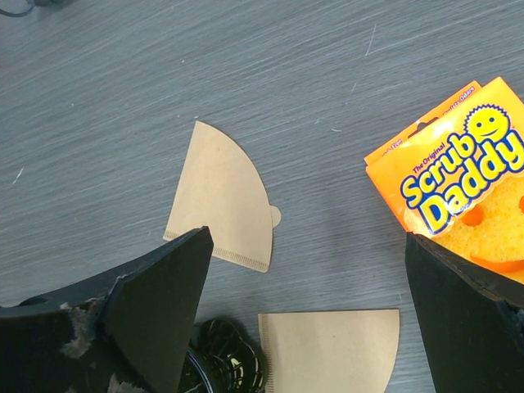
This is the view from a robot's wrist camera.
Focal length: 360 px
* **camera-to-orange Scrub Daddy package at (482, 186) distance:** 0.219 m
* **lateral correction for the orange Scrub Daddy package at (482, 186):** 0.109 m to the right
